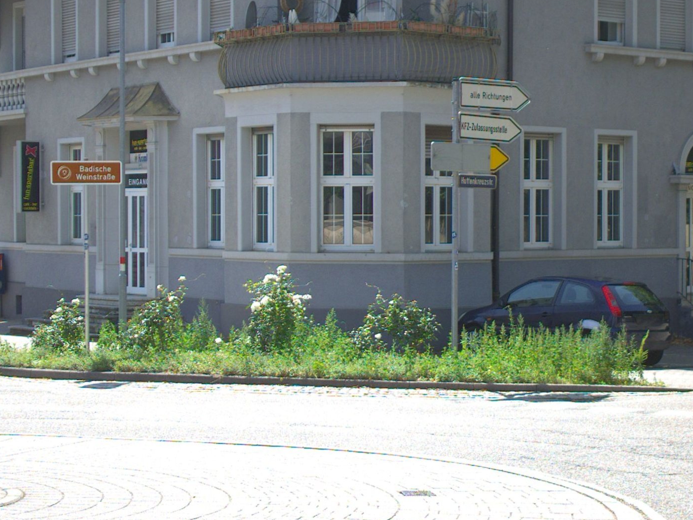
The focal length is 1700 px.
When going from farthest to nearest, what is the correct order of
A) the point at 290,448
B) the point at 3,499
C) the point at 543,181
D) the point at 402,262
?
the point at 543,181, the point at 402,262, the point at 290,448, the point at 3,499

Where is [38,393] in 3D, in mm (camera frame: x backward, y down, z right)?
(-20005, 1555, -3615)

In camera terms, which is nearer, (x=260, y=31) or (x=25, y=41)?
(x=260, y=31)

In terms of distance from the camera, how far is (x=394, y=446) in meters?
14.7

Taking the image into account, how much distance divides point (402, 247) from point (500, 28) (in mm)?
4457

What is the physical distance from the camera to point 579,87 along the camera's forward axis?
32658 millimetres

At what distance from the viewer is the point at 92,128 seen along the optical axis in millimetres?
37227

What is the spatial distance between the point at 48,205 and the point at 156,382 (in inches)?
681

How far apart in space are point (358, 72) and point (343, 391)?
1009cm

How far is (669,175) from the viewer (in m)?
34.3

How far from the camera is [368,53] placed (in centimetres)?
2944

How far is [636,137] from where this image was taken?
112 feet

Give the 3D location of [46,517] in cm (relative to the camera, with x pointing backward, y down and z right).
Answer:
(-975, 146, -172)

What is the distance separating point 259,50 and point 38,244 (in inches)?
514

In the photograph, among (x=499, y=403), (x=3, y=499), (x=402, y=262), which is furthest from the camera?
(x=402, y=262)

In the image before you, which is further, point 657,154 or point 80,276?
point 80,276

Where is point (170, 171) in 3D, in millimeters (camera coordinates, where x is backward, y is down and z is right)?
(-34151, -1764, -3524)

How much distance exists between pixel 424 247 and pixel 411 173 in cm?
128

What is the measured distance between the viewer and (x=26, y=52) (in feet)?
138

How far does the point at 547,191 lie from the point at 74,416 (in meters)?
16.9

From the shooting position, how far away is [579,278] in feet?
91.3

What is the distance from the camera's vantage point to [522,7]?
31.7 metres

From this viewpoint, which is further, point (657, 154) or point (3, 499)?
point (657, 154)
